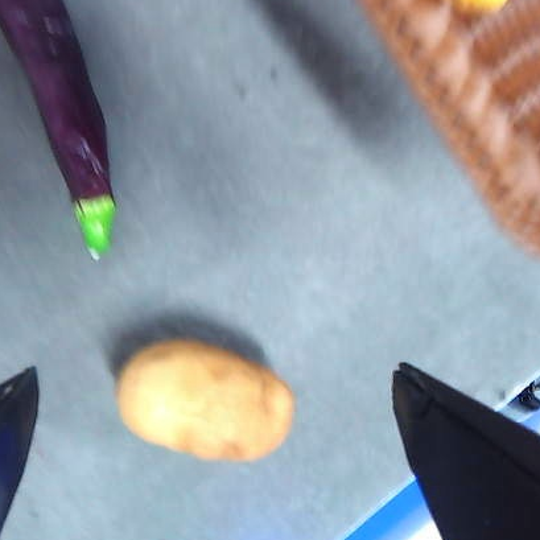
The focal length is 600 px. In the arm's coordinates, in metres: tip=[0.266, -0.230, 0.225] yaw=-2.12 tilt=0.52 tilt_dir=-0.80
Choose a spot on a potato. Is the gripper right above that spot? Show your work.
Potato: at (190, 396)
Where the gripper would land: (172, 368)
Offset right in the image ~ 0.008 m
Offset up in the image ~ -0.014 m
Image right, in the arm's axes = (cos(yaw), sin(yaw)) = (cos(-2.12), sin(-2.12)) = (-0.522, -0.853)
Image up, in the arm's axes = (-sin(yaw), cos(yaw)) = (0.853, -0.522)
Move = offset right * image right + offset up * image up = 0.008 * (-0.522, -0.853) + (-0.014) * (0.853, -0.522) = (-0.016, 0.000) m
Goal = tip + move = (0.266, -0.230) + (-0.016, 0.000) = (0.250, -0.230) m
Length of the move = sqrt((-0.016)**2 + 0.000**2) = 0.016 m
Lined up (within 0.02 m)? 0.016 < 0.02, so yes
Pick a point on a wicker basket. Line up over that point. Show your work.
Wicker basket: at (522, 85)
Where the gripper would land: (172, 368)
Offset right in the image ~ 0.165 m
Offset up in the image ~ 0.134 m
Image right, in the arm's axes = (cos(yaw), sin(yaw)) = (cos(-2.12), sin(-2.12)) = (-0.522, -0.853)
Image up, in the arm's axes = (-sin(yaw), cos(yaw)) = (0.853, -0.522)
Move = offset right * image right + offset up * image up = 0.165 * (-0.522, -0.853) + 0.134 * (0.853, -0.522) = (0.028, -0.211) m
Goal = tip + move = (0.266, -0.230) + (0.028, -0.211) = (0.294, -0.441) m
Length of the move = sqrt(0.028**2 + (-0.211)**2) = 0.213 m
Lined up already (within 0.02 m)? 0.213 >= 0.02, so no
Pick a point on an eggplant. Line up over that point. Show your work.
Eggplant: at (27, 0)
Where the gripper would land: (172, 368)
Offset right in the image ~ -0.077 m
Offset up in the image ~ 0.193 m
Image right, in the arm's axes = (cos(yaw), sin(yaw)) = (cos(-2.12), sin(-2.12)) = (-0.522, -0.853)
Image up, in the arm's axes = (-sin(yaw), cos(yaw)) = (0.853, -0.522)
Move = offset right * image right + offset up * image up = -0.077 * (-0.522, -0.853) + 0.193 * (0.853, -0.522) = (0.205, -0.035) m
Goal = tip + move = (0.266, -0.230) + (0.205, -0.035) = (0.471, -0.265) m
Length of the move = sqrt(0.205**2 + (-0.035)**2) = 0.208 m
Lined up already (within 0.02 m)? 0.208 >= 0.02, so no
